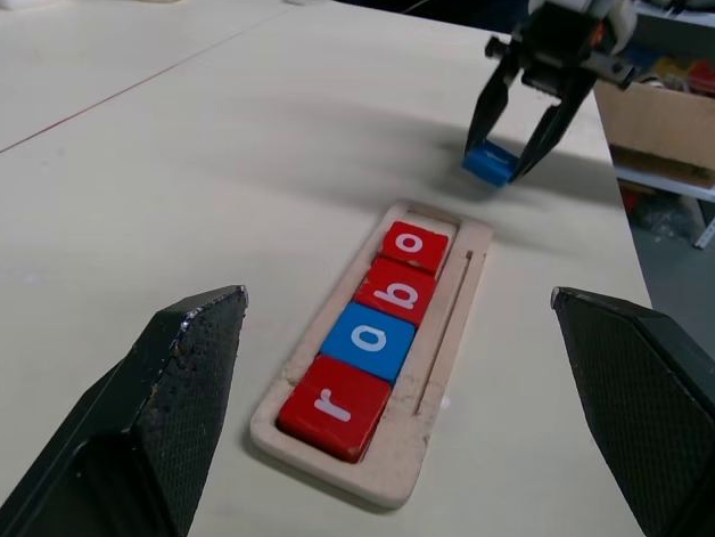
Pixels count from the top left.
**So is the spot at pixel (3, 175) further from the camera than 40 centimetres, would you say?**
No.

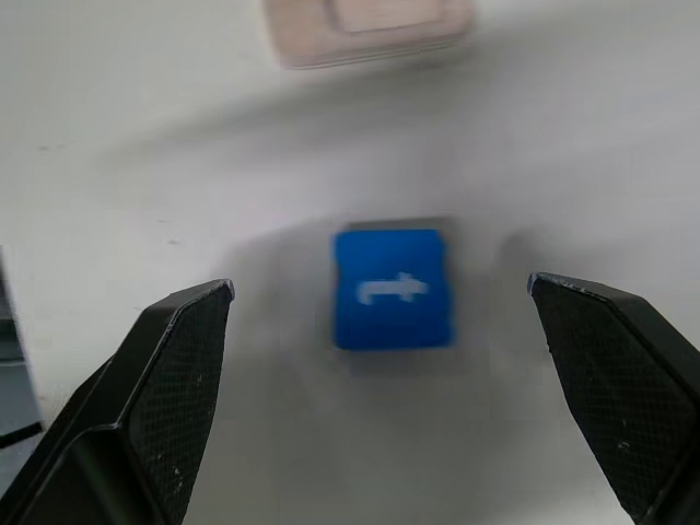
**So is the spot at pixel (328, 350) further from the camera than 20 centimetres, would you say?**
No.

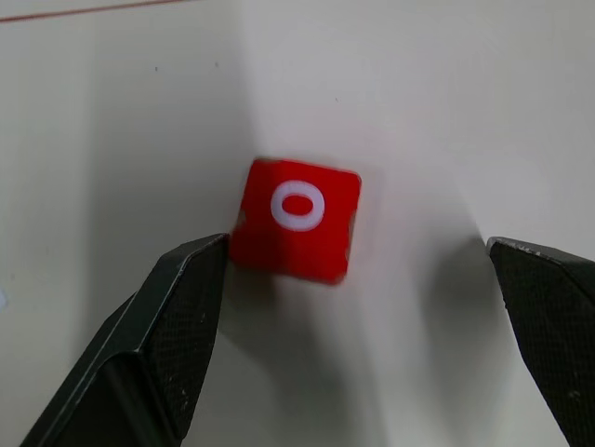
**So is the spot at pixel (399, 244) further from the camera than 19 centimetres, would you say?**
No.

